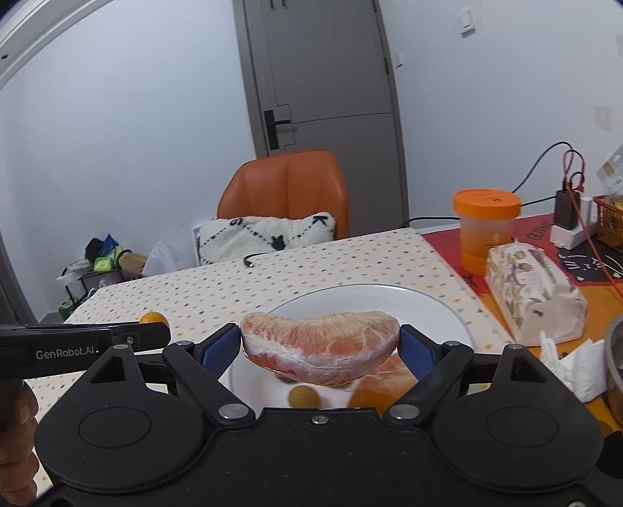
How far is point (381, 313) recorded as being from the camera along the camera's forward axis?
0.463ft

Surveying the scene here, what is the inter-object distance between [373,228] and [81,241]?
211.6 centimetres

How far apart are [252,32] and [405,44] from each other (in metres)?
0.874

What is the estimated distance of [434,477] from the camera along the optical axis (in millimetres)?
37

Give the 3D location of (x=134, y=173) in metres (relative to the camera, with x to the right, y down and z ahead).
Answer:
(-1.175, -0.534, 1.528)

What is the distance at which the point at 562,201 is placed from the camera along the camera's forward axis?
1.219 feet

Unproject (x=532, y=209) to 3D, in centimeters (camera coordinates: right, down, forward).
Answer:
(64.9, -14.9, 71.0)

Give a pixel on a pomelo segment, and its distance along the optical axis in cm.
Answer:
[320, 345], 11.9 cm

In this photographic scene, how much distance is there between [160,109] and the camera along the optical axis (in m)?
1.408

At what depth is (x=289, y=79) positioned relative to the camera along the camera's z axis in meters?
1.440

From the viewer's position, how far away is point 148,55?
1248 mm

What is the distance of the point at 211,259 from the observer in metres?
0.890

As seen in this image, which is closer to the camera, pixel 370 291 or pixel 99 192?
pixel 370 291

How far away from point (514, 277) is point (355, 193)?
1548 mm

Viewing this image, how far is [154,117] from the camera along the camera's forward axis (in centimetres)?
141.9

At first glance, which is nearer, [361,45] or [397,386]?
[397,386]

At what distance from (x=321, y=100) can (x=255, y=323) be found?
5.463 feet
